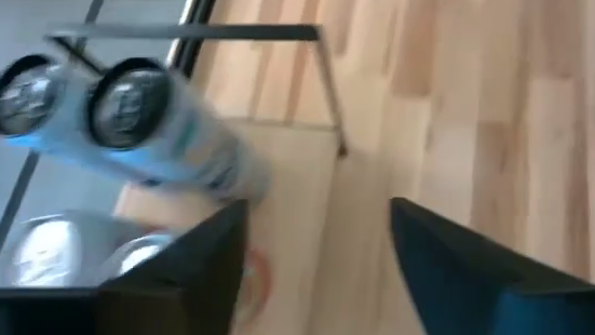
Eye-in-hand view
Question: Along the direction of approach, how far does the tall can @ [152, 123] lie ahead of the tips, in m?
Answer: 0.067 m

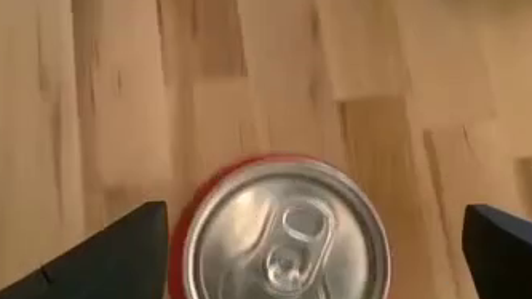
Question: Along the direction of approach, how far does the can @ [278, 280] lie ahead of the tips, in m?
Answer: 0.015 m

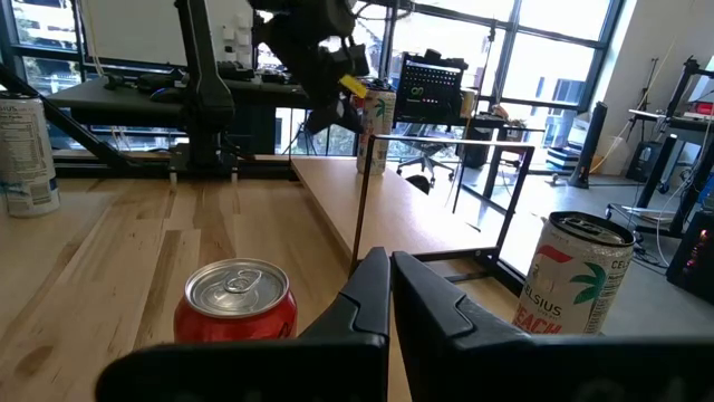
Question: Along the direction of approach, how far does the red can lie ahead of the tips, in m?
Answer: 0.054 m

